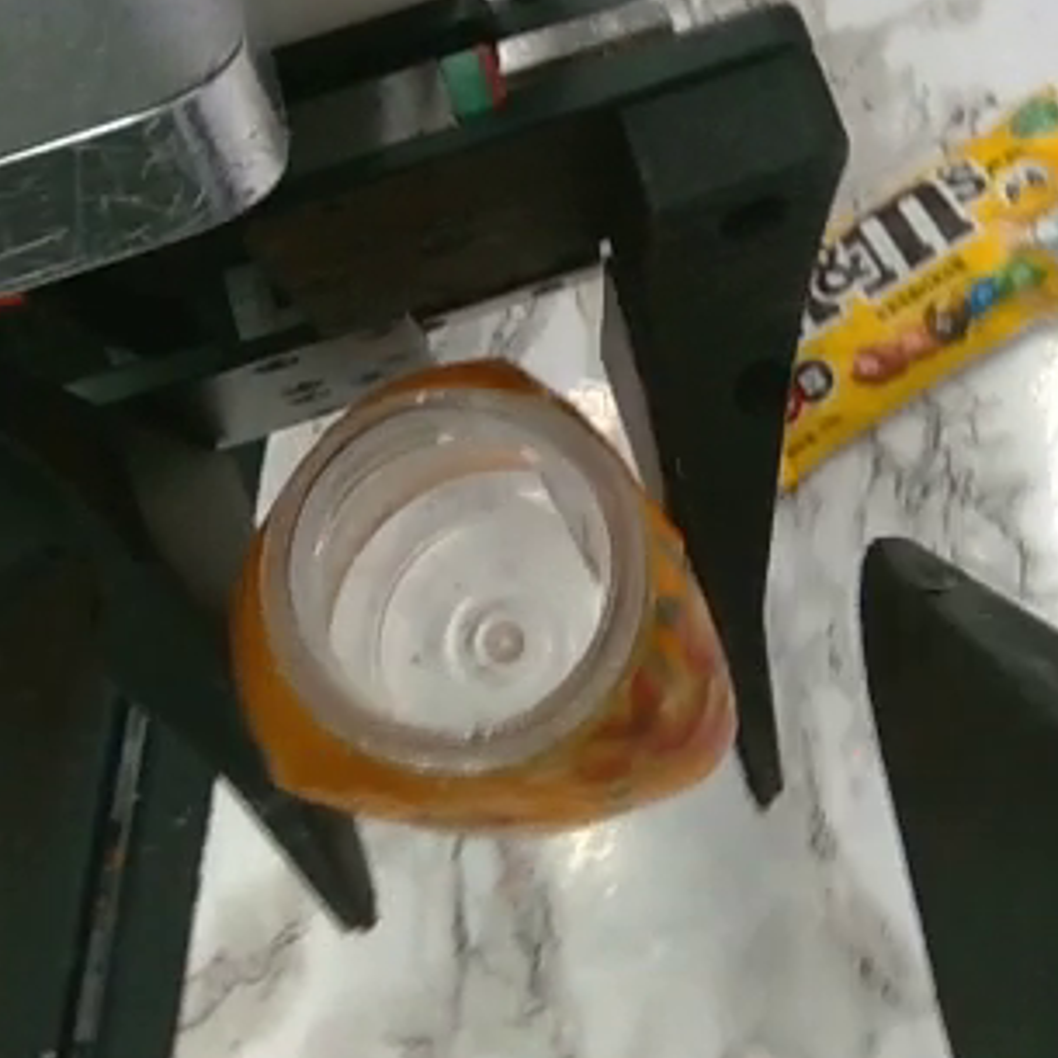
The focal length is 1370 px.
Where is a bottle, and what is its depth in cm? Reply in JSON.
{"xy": [470, 629], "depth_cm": 14.9}
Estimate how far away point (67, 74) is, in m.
0.081
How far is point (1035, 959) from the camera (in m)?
0.099
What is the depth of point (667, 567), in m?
0.153
